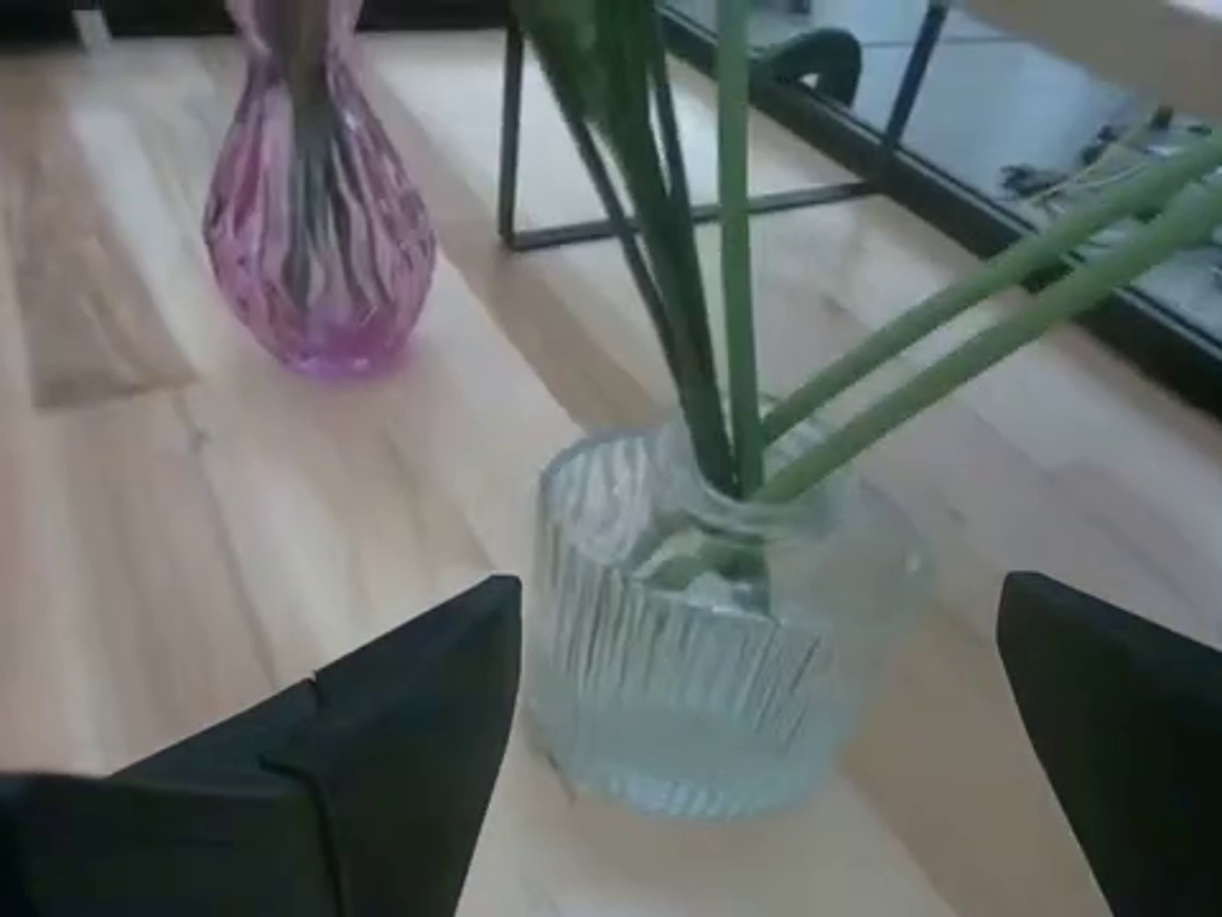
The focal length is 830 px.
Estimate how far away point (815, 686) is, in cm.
14.1
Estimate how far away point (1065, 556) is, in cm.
24.5
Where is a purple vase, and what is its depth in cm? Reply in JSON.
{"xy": [316, 227], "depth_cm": 21.6}
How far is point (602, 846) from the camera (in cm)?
16.3
